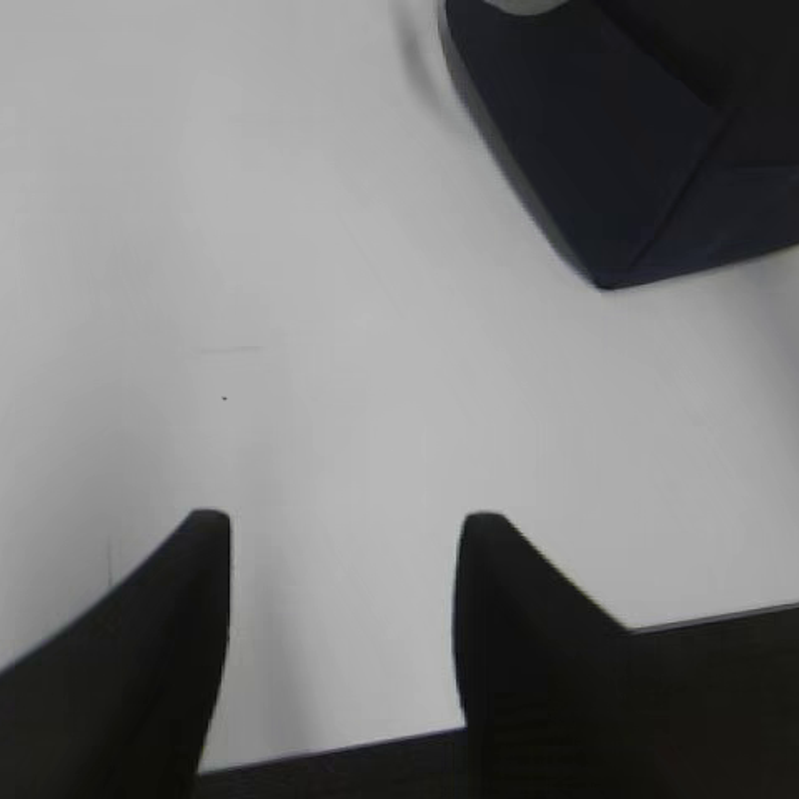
gripper lateral delta to the bag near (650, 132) - Right by 132 mm
camera depth of the bag - 355 mm
the bag vert. offset from the gripper axis, wrist cam - Up by 42 mm
